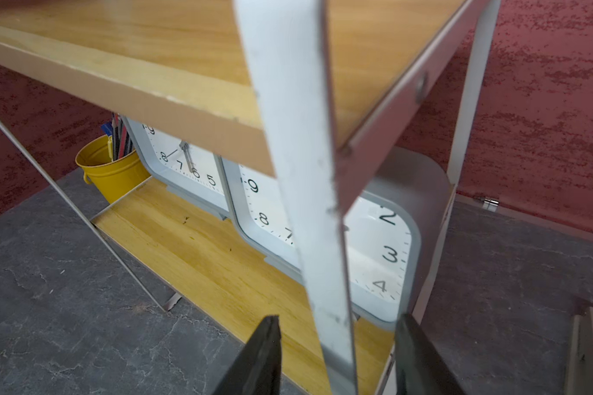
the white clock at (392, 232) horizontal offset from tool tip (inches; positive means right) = +1
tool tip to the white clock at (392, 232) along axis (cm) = 6
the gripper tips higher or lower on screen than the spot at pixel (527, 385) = higher
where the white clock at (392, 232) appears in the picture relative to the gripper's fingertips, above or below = above
